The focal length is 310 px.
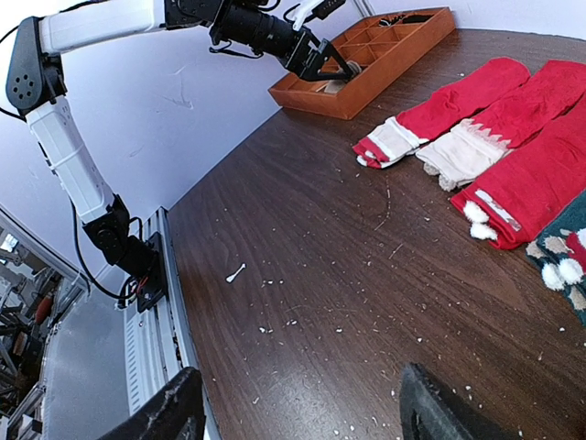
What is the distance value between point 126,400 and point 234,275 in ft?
0.798

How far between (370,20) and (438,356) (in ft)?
2.498

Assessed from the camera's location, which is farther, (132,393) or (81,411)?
(81,411)

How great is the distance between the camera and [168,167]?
0.674 meters

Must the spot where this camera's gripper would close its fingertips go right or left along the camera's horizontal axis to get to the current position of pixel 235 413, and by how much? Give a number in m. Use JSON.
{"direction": "left", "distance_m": 0.060}

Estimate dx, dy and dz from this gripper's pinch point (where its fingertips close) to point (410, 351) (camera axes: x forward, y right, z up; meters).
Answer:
(0.119, 0.084, -0.047)

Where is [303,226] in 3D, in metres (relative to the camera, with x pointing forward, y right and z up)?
(0.373, 0.007, -0.011)

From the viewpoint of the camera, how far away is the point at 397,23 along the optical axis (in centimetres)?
53.6

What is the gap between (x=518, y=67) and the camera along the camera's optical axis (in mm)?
311

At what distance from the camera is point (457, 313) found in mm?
208

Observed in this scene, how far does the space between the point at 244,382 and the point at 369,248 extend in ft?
0.592

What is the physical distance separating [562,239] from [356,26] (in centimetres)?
71.6

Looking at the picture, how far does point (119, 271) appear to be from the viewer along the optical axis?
60.4 centimetres

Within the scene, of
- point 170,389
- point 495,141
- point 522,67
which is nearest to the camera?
point 170,389

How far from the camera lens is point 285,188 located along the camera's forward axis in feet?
1.477

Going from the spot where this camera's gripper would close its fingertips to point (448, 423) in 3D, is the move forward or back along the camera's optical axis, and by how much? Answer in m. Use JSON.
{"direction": "back", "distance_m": 0.036}

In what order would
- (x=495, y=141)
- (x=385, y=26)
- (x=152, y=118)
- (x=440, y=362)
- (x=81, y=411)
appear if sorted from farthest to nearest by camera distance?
(x=152, y=118), (x=385, y=26), (x=81, y=411), (x=495, y=141), (x=440, y=362)

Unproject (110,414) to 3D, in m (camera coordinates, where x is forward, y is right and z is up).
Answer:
(0.331, -0.271, -0.285)

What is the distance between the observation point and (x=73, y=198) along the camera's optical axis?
1.245 feet

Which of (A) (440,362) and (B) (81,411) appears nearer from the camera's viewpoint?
(A) (440,362)

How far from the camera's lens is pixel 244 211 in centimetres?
47.1

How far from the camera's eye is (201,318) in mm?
367

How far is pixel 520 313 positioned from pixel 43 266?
1.551 meters

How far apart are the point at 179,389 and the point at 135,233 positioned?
2.270 feet

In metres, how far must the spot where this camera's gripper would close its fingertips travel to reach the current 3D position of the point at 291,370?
0.182

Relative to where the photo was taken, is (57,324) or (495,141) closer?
(495,141)

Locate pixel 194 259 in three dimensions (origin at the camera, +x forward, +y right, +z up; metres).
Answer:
(0.463, -0.160, -0.065)
